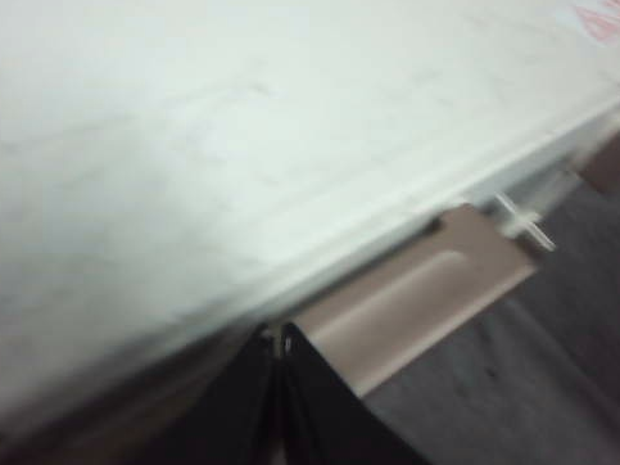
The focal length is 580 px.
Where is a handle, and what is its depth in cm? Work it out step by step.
Pixel: (422, 298)
Endpoints: (389, 259), (445, 336)
Size in pixels = √((445 - 389)² + (336 - 259)²) = 95 px
True size ≈ 2.3 cm
Distance = focal length · true size / size in pixels = 580 · 2.3 / 95 = 14.0 cm
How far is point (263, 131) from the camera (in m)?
0.149
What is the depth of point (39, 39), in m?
0.153
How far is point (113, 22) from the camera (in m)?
0.162
